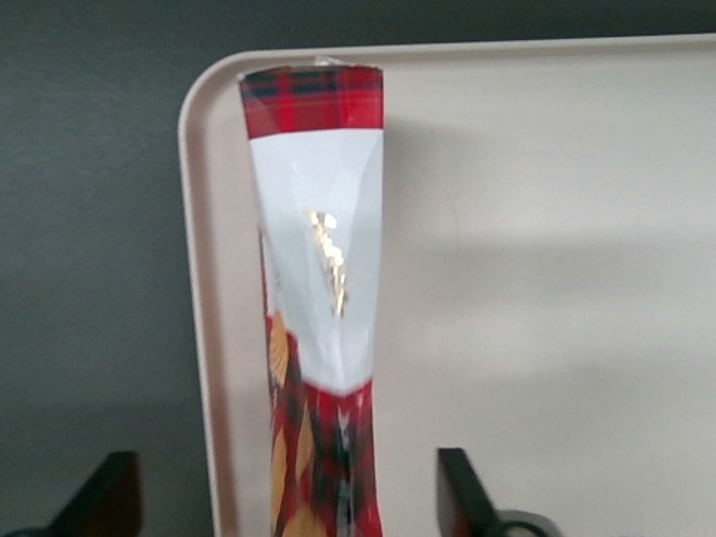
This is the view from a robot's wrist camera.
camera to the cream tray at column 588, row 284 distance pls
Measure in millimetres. It's about 279 millimetres away.
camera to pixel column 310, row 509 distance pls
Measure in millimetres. It's about 175 millimetres away.
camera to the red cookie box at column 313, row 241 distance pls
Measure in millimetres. It's about 152 millimetres away.
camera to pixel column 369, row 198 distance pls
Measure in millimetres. It's about 155 millimetres away.
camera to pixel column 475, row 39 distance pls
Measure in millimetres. It's about 260 millimetres away.
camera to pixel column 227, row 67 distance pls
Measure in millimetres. It's about 243 millimetres away.
